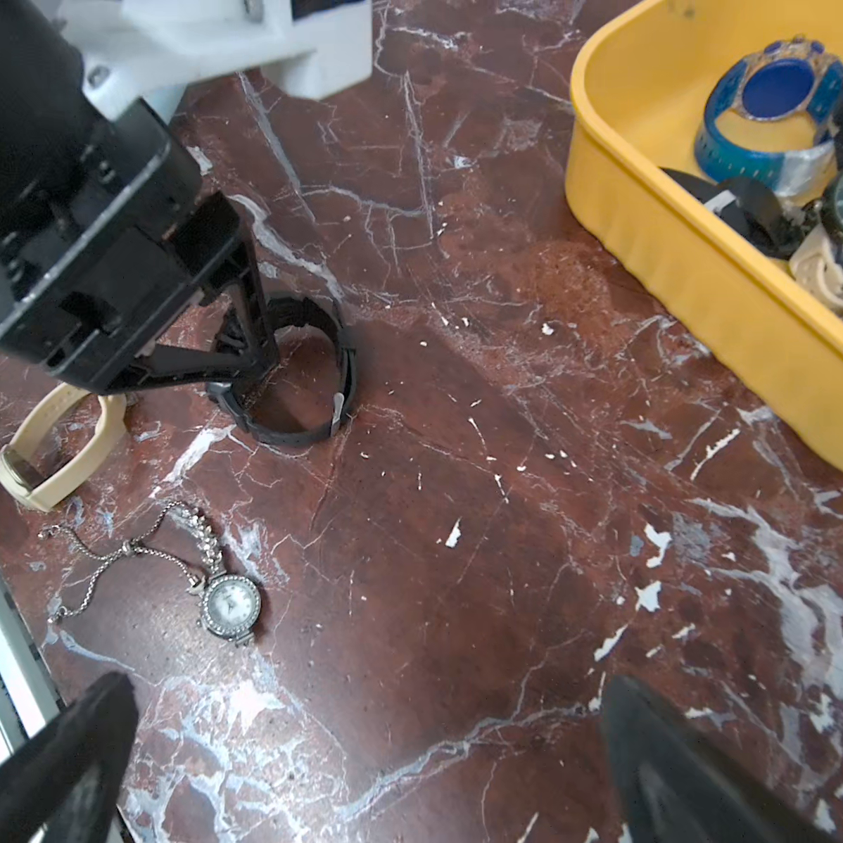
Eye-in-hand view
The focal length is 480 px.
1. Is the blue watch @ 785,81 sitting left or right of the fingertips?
right
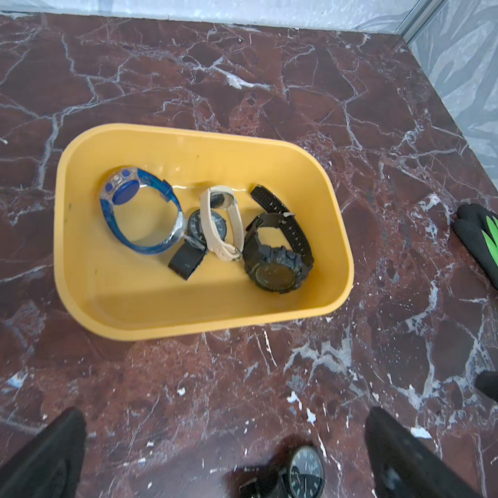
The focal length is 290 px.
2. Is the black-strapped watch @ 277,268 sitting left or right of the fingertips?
right
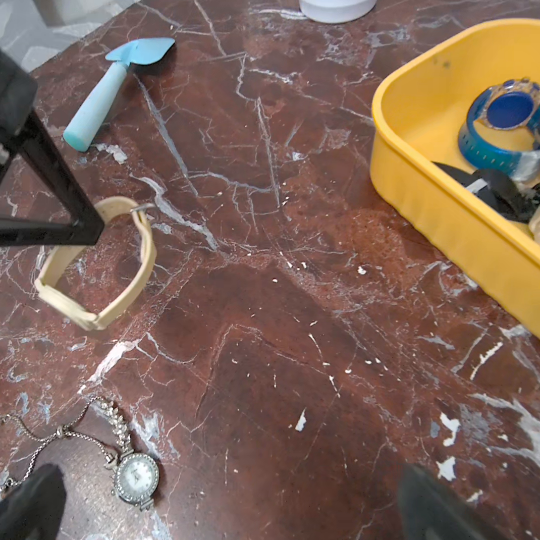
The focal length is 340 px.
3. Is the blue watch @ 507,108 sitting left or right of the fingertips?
right
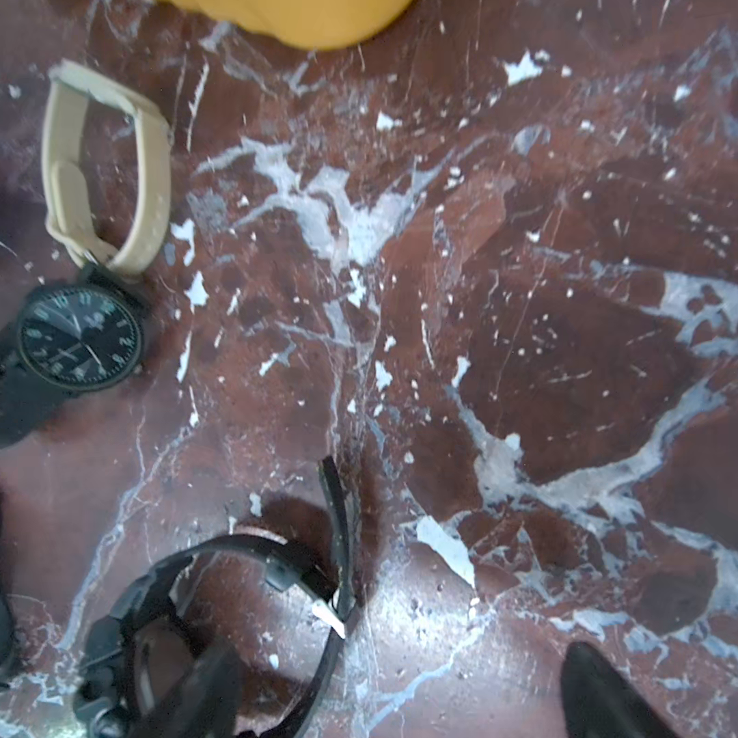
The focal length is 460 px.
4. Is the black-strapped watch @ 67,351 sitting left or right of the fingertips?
left
